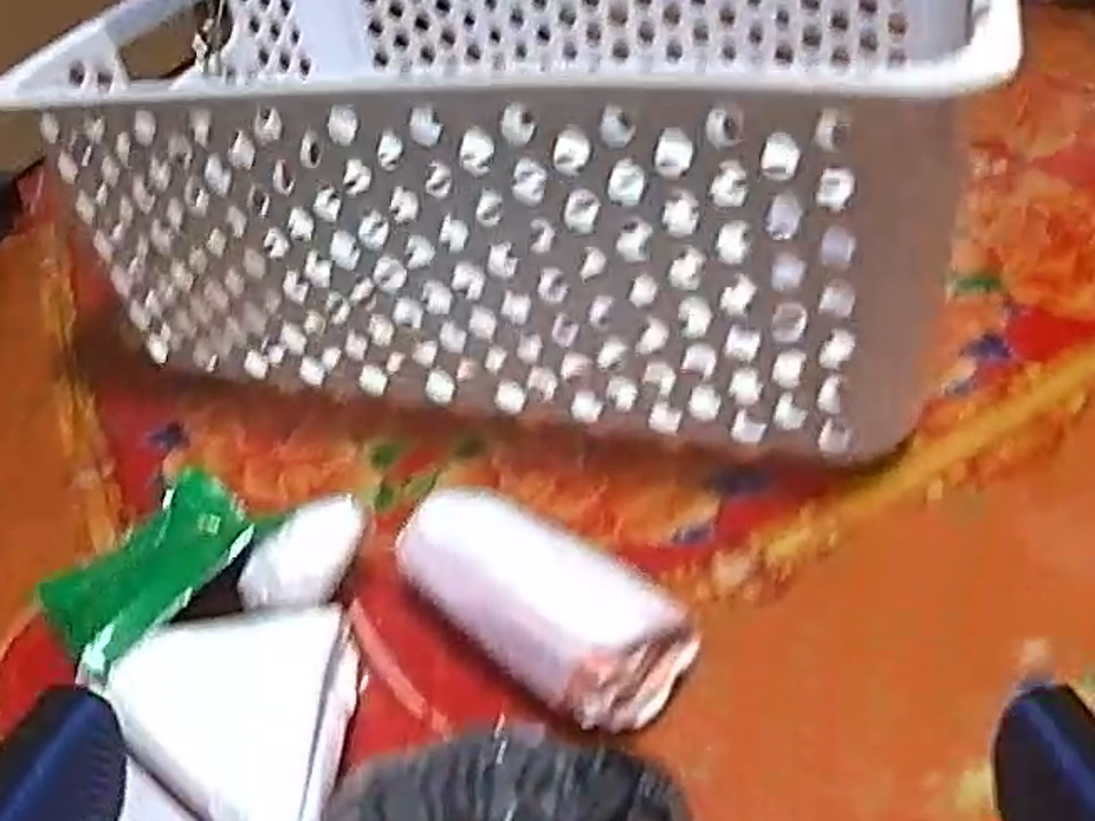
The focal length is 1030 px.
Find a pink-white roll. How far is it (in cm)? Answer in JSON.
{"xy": [536, 608], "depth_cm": 22.7}
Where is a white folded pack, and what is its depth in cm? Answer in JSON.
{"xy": [244, 726], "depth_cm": 20.8}
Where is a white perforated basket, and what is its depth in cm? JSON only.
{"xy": [504, 229], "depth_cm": 24.5}
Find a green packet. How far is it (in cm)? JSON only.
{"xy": [143, 576], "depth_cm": 25.0}
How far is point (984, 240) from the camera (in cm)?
36.1
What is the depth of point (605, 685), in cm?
21.4
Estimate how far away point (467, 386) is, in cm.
29.8
